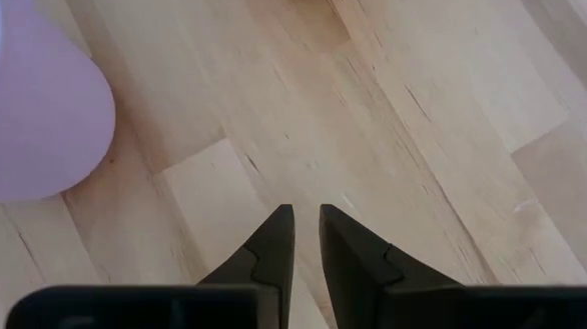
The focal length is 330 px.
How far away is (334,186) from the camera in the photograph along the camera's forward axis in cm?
18.1

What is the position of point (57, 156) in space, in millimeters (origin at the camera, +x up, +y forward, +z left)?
(3, 128, 97)

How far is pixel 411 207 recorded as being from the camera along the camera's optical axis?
0.600ft

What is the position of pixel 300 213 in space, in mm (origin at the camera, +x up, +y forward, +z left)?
(-27, 177, -3)

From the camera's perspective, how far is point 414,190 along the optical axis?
185 mm

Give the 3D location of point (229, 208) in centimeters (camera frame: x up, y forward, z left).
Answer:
(-2.4, 17.4, 3.4)

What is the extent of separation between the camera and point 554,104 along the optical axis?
0.659ft

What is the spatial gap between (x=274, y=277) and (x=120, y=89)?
0.164m

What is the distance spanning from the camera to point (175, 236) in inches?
6.65

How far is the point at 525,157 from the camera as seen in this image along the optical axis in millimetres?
194

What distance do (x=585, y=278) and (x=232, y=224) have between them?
19.6cm

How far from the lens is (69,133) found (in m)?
0.129

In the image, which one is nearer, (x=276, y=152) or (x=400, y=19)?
(x=276, y=152)

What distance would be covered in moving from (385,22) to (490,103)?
7.9cm

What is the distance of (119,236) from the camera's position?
16.6 cm

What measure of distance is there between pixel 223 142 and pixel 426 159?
0.376 ft

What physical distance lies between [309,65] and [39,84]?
132mm

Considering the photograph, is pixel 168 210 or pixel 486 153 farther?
pixel 486 153

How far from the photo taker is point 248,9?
0.194m
